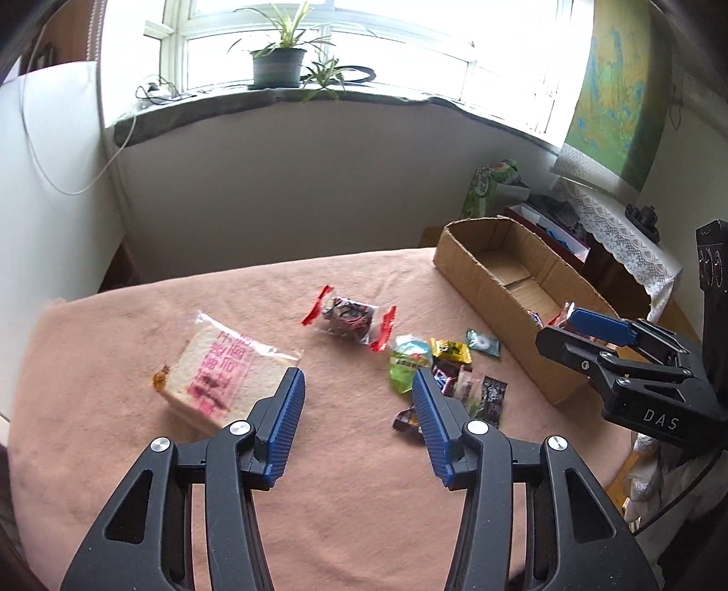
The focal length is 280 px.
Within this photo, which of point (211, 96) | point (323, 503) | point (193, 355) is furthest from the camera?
point (211, 96)

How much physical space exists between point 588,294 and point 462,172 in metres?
0.670

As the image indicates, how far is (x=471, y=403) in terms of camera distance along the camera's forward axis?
0.760 feet

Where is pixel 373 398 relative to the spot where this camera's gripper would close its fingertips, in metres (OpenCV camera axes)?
(0.014, 0.050, 0.107)

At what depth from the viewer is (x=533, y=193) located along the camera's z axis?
98.1 cm

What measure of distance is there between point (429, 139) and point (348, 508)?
2.799 feet

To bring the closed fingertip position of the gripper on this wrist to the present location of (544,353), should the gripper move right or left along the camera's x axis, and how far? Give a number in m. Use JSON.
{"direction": "right", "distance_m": 0.109}

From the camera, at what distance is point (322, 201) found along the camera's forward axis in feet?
2.457

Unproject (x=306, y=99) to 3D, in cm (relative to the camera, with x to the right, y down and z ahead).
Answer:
(-12.3, -48.2, 52.8)

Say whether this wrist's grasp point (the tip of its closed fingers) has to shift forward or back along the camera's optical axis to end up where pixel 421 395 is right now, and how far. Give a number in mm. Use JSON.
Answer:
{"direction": "back", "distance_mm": 27}

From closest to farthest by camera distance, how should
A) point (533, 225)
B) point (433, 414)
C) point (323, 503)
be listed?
point (433, 414)
point (323, 503)
point (533, 225)

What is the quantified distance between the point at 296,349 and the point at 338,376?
0.049 m

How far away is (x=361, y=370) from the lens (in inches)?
10.10

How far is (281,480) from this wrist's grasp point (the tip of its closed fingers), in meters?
0.124

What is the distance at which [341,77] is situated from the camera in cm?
44.0

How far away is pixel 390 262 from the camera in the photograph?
0.371 meters

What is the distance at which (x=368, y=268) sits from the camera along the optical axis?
0.358 meters

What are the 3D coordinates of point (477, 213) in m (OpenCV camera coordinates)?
(0.414, -0.310, 0.880)

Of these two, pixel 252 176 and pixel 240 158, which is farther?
pixel 252 176

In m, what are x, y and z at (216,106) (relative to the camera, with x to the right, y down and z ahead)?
(-0.326, -0.450, 0.464)

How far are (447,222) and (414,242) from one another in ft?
0.477

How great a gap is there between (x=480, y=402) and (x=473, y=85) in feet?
6.057

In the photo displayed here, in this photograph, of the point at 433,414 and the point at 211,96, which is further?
the point at 211,96

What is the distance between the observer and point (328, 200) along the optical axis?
0.754 meters

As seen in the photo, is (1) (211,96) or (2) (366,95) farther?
(2) (366,95)

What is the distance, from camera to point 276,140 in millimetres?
580

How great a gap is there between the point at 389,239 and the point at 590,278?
112.0cm
